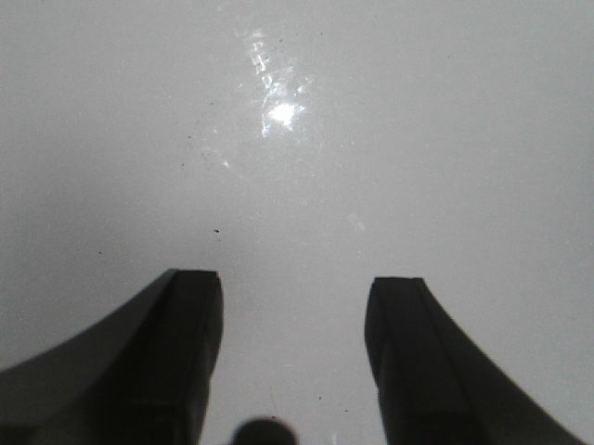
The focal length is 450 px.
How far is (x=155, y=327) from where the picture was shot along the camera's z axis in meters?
0.092

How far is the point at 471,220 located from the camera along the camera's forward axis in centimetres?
28.8

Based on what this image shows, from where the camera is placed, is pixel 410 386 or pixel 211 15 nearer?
pixel 410 386

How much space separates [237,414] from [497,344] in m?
0.154

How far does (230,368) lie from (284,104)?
0.582 feet

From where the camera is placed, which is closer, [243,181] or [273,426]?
[273,426]

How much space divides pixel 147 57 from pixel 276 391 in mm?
250

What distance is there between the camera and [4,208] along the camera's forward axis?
30.4 centimetres

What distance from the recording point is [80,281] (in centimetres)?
28.5

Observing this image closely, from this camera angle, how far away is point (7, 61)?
13.55 inches

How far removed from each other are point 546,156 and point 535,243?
0.200ft

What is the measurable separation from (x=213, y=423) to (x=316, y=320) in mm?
80

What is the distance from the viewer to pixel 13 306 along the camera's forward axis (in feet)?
0.923

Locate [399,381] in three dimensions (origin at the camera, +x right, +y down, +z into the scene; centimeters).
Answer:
(1.8, 3.2, 8.1)

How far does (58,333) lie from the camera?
275mm

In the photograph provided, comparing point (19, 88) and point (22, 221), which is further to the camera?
point (19, 88)

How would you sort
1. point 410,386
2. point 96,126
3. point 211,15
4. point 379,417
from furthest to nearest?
point 211,15
point 96,126
point 379,417
point 410,386

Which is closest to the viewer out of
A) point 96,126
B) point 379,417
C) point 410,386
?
point 410,386

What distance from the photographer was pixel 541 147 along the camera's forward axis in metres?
0.303

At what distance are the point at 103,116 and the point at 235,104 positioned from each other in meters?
0.094

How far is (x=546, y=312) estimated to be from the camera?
268 millimetres

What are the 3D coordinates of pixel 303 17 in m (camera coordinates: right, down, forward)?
(0.005, -0.140, 0.346)

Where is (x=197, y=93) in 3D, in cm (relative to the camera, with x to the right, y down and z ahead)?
(-7.2, -7.8, 32.7)
